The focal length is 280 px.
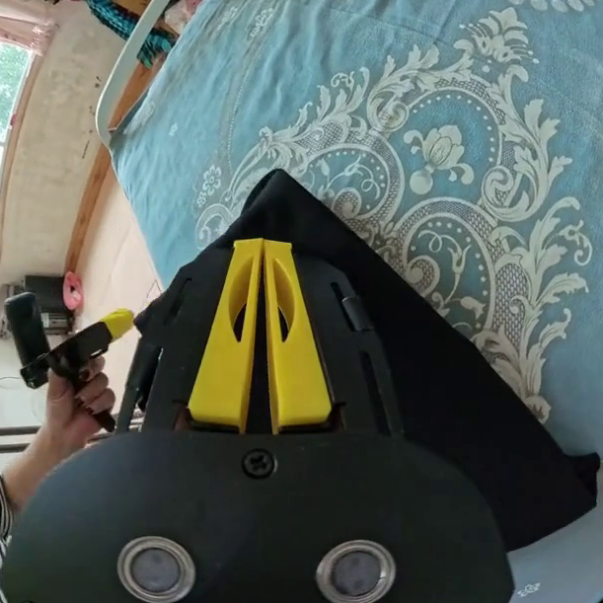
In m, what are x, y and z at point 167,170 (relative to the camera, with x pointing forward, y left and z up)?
(0.393, 0.224, 0.217)

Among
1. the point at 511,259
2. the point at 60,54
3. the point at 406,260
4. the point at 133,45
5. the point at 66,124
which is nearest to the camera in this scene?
the point at 511,259

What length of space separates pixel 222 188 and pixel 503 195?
0.990 ft

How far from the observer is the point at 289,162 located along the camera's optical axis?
0.866 feet

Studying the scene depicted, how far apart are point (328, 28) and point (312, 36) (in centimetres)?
2.3

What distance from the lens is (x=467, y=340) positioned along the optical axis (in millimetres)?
184

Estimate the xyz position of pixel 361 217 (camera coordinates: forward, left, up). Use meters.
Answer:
(0.227, -0.052, 0.070)

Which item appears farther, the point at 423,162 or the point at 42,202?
the point at 42,202

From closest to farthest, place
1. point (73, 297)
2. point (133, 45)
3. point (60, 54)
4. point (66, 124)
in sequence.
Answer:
1. point (133, 45)
2. point (60, 54)
3. point (66, 124)
4. point (73, 297)

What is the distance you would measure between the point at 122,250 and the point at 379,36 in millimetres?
2217

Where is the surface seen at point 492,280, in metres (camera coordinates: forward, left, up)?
(0.175, -0.137, 0.009)

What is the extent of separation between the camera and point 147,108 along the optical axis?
0.453 metres

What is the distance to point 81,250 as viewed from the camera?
8.741 feet

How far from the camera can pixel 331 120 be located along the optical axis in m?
0.233

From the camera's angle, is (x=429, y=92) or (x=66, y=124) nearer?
(x=429, y=92)

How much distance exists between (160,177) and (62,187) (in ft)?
9.753

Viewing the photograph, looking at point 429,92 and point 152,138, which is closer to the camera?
point 429,92

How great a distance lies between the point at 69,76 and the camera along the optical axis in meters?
1.331

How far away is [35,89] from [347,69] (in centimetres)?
300.5

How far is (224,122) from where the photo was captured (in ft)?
1.040

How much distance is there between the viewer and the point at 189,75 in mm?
369

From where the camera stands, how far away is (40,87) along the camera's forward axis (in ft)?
3.983

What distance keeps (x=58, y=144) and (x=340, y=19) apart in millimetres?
3086
